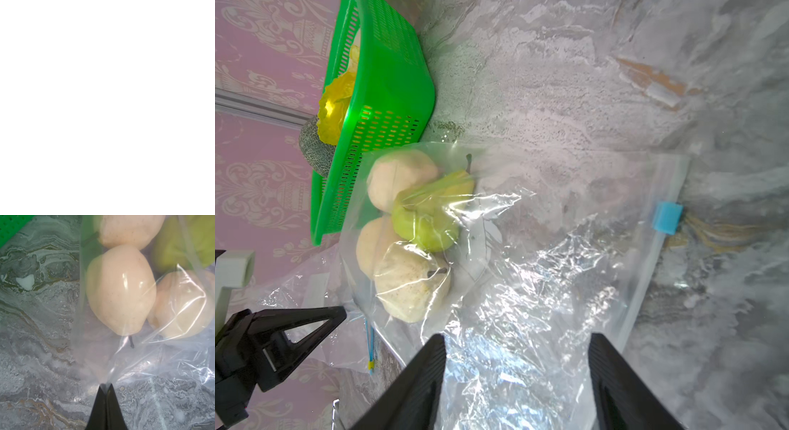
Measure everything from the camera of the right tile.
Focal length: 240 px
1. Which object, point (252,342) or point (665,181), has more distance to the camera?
Point (252,342).
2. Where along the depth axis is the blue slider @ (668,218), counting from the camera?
12.1 centimeters.
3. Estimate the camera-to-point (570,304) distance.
16.1 centimeters.
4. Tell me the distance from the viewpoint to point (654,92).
13.0 centimeters.
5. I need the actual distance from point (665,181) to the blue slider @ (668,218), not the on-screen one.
1.8 centimeters.
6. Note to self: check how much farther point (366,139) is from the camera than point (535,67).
11.2 centimeters.
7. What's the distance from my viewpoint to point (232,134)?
64.3 centimeters.
